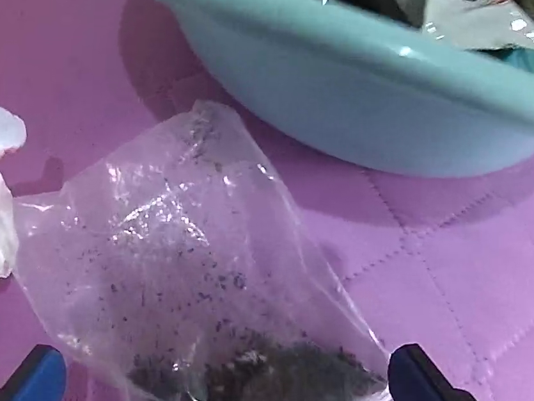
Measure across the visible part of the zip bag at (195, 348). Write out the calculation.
True span ≈ 9.0 cm
Opposite edges: (119, 391), (334, 271)
Apparent span = √((334 − 119)² + (391 − 271)²) = 246 px
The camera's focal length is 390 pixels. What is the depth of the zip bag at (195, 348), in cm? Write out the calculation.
Depth = focal length × true span ÷ apparent span = 390 × 9.0 ÷ 246 = 14.3 cm
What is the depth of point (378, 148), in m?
0.124
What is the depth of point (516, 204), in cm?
14.9
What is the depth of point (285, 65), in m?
0.097
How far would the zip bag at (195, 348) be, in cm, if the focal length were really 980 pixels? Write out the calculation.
Depth = focal length × true span ÷ apparent span = 980 × 9.0 ÷ 246 = 35.9 cm
